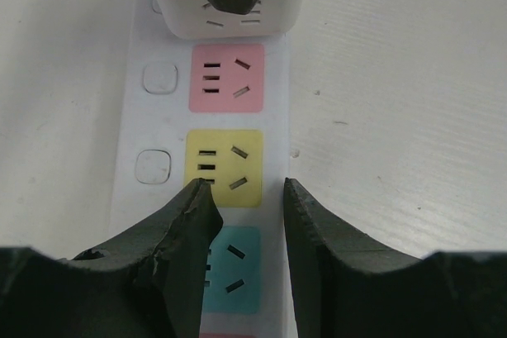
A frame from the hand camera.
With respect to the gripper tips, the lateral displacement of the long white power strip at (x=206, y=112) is 2 cm left.
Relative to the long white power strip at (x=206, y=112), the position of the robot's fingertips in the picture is lower.
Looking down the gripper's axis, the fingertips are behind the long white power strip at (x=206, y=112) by 3 cm.
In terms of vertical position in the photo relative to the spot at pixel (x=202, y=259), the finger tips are further up.
